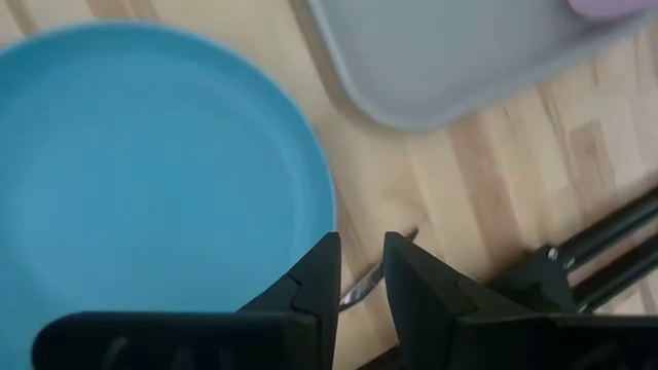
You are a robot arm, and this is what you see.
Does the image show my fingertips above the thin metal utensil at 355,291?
Yes.
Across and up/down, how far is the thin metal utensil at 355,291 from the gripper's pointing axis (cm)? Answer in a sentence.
Go 1.1 centimeters right and 13.5 centimeters down.
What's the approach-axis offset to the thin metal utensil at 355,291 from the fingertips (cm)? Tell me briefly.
The thin metal utensil at 355,291: 14.9 centimeters.
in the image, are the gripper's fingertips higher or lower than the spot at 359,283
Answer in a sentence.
The gripper's fingertips are higher in the image.
